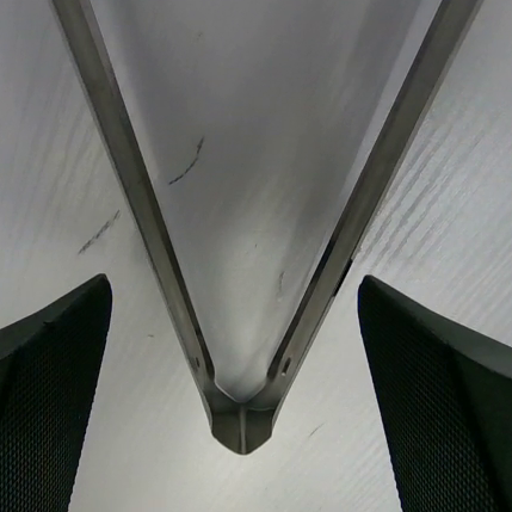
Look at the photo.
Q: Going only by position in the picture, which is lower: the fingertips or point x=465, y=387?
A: point x=465, y=387
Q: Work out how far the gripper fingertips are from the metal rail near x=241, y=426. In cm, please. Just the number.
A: 8.1
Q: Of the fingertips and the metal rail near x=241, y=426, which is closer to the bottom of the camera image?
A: the metal rail near x=241, y=426
